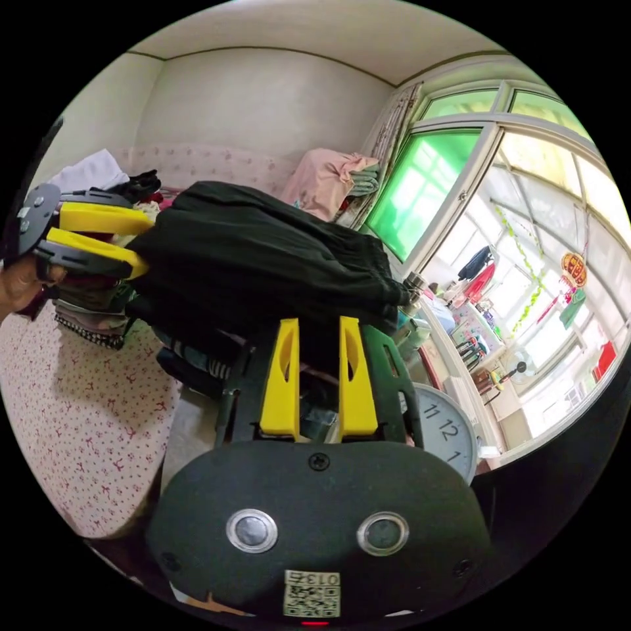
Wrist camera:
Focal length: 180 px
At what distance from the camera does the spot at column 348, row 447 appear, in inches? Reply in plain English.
Looking through the camera, the spot at column 348, row 447 is about 1.9 in away.
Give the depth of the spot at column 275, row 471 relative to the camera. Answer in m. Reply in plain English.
Seen from the camera, the spot at column 275, row 471 lies at a depth of 0.042 m.
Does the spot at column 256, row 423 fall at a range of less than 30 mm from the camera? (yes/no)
No.
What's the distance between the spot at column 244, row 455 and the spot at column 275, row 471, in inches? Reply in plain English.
Straight-line distance, the spot at column 244, row 455 to the spot at column 275, row 471: 0.4 in.
